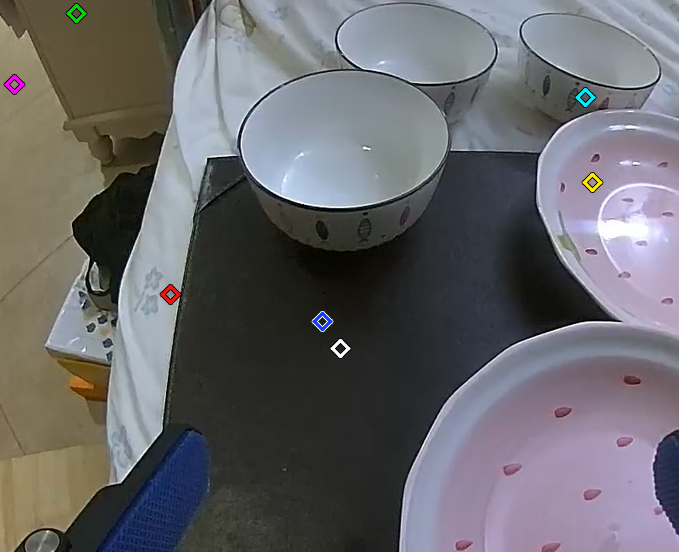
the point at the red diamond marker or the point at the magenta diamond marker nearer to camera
point at the red diamond marker

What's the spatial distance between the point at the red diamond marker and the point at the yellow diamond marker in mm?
271

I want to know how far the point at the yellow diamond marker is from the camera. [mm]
310

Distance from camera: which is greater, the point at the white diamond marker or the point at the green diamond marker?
point at the green diamond marker

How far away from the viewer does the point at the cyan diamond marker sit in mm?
316

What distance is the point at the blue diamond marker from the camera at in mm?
278

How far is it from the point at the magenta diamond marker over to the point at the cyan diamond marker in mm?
1577

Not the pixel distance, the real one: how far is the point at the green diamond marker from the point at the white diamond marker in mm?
735

